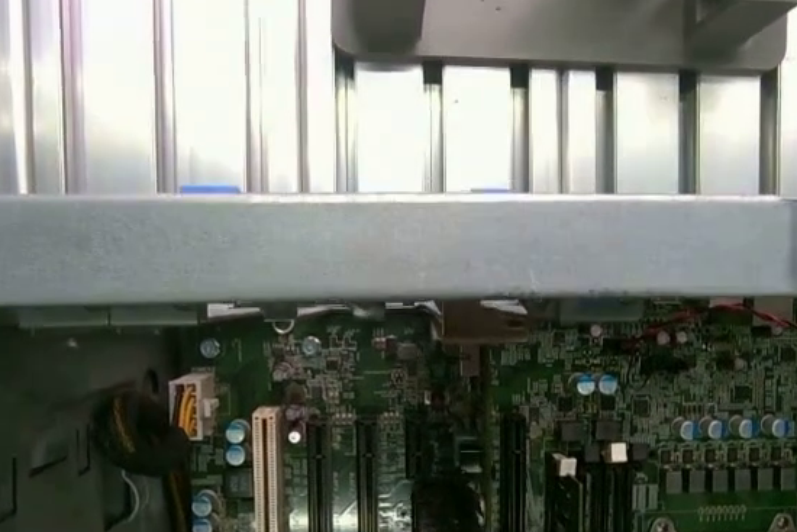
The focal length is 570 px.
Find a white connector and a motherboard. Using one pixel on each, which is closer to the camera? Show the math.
White connector: at (190, 390), depth ~ 21.3 cm
Motherboard: at (654, 434), depth ~ 24.8 cm
Compare the depths: 21.3 < 24.8
Answer: white connector
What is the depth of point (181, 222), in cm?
8.6
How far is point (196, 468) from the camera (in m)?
0.237
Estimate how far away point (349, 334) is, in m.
0.239
